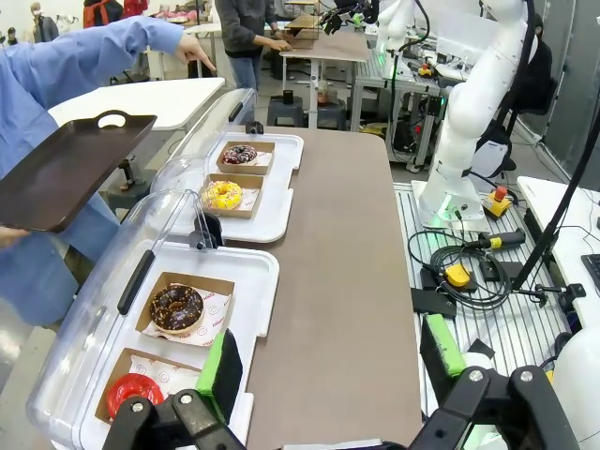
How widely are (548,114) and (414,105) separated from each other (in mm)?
1744

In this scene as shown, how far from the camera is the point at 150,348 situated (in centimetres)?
49.5

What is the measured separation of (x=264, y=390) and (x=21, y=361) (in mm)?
1643

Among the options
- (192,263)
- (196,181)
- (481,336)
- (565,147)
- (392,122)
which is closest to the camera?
(196,181)

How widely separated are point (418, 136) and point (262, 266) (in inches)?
84.51

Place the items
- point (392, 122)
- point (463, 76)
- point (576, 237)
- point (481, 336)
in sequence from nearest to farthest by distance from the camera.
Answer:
point (481, 336)
point (576, 237)
point (463, 76)
point (392, 122)

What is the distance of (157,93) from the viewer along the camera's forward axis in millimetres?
1430

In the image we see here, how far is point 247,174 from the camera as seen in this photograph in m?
0.817

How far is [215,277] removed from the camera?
0.613 metres

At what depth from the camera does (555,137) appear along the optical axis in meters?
2.656

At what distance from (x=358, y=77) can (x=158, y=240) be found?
6.518 feet

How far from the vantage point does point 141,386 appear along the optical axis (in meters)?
0.418

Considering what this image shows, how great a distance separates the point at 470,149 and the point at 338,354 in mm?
668

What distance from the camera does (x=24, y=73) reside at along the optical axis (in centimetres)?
44.0

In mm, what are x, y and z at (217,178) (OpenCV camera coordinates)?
(-208, -129, 836)

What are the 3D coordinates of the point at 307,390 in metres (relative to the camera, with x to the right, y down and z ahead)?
(0.012, 0.240, 0.471)

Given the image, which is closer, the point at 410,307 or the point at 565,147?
the point at 410,307

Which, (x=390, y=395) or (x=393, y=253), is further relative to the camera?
(x=393, y=253)

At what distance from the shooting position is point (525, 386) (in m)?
0.084

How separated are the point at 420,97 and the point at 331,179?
74.66 inches

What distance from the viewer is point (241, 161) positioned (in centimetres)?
87.5

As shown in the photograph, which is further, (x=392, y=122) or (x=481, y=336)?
(x=392, y=122)

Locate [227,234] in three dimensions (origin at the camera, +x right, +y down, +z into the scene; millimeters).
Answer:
(-144, 10, 673)
